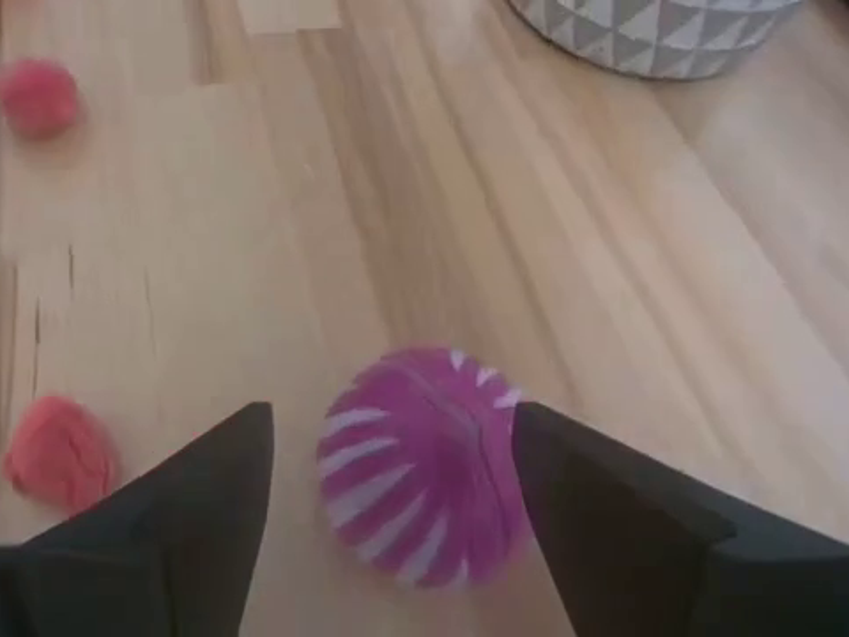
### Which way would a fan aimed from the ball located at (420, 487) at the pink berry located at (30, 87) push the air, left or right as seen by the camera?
Left.

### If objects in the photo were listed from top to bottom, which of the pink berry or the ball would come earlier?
The pink berry.

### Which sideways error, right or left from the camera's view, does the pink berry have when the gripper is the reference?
Left.

